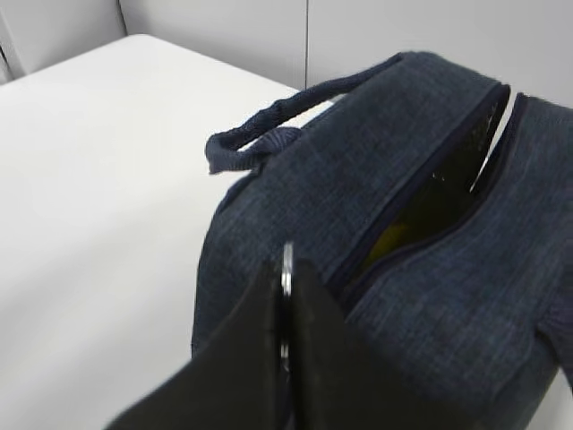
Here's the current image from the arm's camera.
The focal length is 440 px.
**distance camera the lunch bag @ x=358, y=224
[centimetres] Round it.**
15

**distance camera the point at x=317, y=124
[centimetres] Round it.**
17

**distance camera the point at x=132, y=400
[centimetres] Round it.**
32

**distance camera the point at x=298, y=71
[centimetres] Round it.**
68

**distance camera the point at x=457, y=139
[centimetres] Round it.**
18

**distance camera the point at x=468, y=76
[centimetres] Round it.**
20

